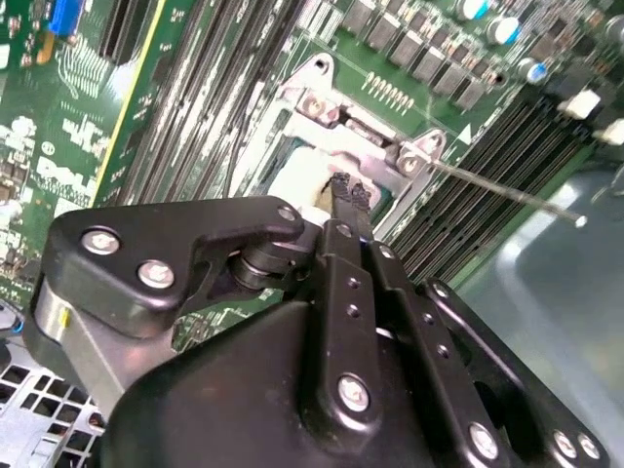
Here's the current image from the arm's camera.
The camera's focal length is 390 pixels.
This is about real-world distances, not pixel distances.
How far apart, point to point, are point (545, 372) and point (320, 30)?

15.1 cm.

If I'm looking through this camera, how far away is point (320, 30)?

13.9 cm.

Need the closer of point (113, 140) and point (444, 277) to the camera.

Point (113, 140).

